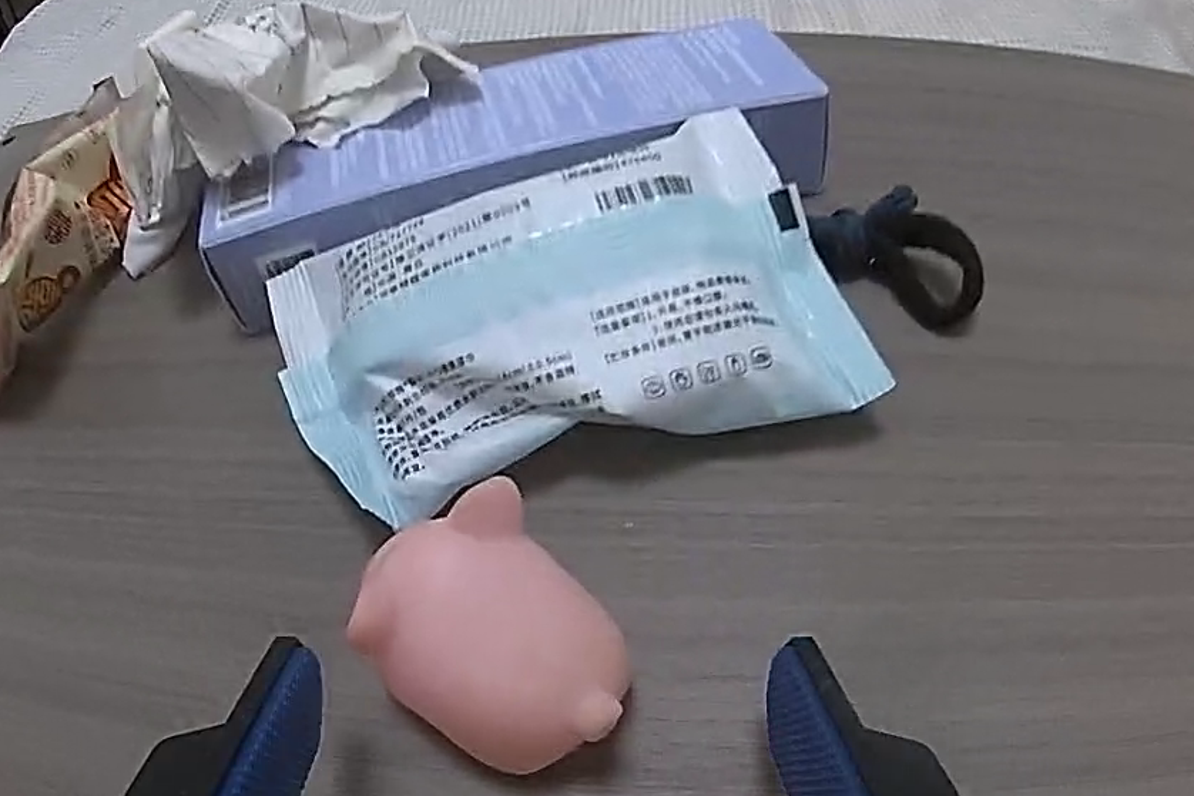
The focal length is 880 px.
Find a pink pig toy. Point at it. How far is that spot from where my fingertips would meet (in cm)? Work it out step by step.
Where the fingertips would meet: pixel (549, 701), depth ≈ 12.9 cm
Pink pig toy: pixel (505, 648), depth ≈ 12.2 cm
Ahead = object depth - fingertip depth = 12.2 - 12.9 = -0.7 cm
Right of the fingertips ≈ -0.6 cm
Down from the fingertips ≈ -1.0 cm
Straight-line distance = √(ahead² + right² + down²) = √((-0.7)² + (-0.6)² + (-1.0)²) = 1.4 cm
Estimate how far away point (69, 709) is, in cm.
15.2
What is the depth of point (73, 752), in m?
0.147
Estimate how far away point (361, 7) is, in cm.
54.0
